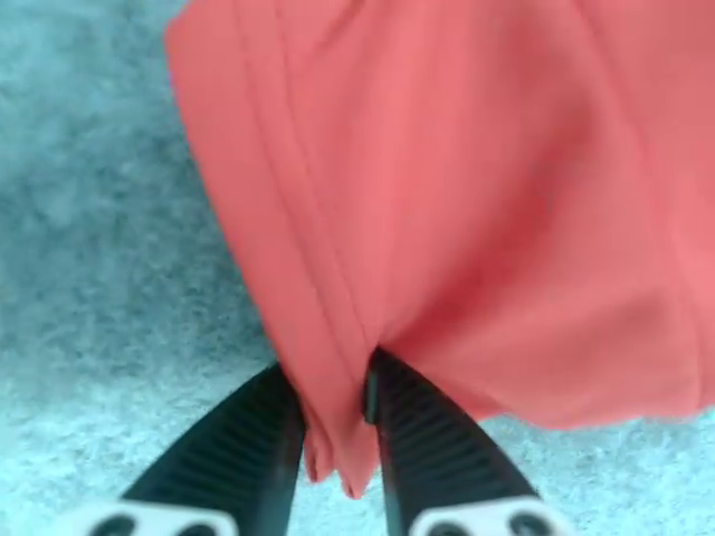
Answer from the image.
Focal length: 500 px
* **distance from camera to the spot at pixel (108, 185):** 9.1cm
* **distance from camera to the spot at pixel (218, 252):** 10.1cm
* **distance from camera to the spot at pixel (116, 219):** 9.5cm
